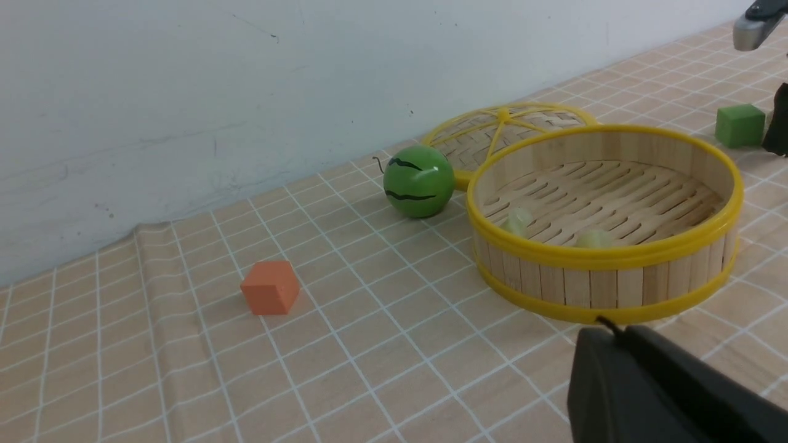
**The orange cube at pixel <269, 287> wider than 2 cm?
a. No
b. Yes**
b

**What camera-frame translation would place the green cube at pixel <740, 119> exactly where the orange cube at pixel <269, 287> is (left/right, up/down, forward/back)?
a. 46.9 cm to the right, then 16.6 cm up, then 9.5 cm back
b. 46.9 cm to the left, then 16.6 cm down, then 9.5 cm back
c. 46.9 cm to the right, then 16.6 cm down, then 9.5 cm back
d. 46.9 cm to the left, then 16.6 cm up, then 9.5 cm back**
b

